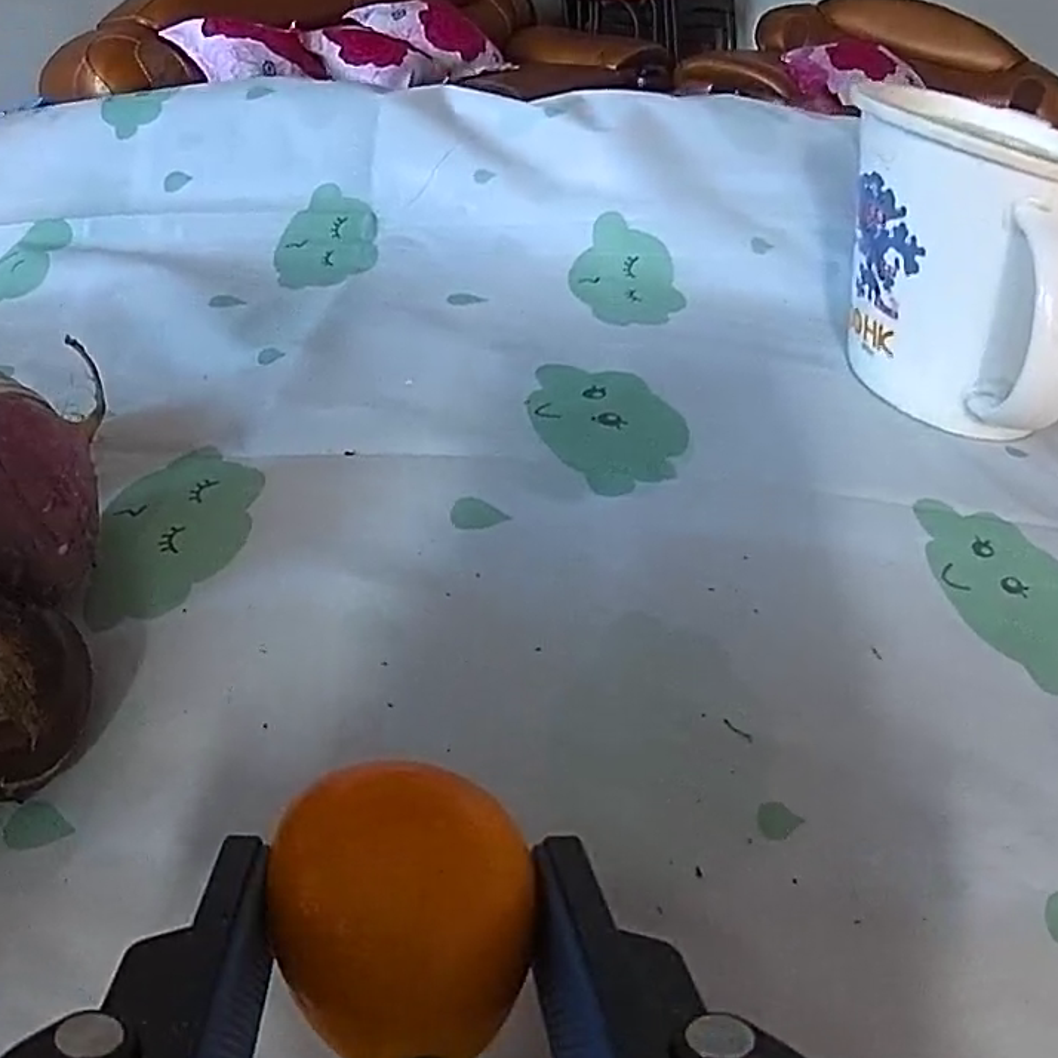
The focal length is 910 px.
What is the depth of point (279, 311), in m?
0.306
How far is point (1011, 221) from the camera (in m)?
0.187
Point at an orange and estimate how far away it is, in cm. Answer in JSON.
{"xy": [396, 867], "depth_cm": 10.0}
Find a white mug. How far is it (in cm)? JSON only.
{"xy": [989, 225], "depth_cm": 19.2}
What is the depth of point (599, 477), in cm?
22.3
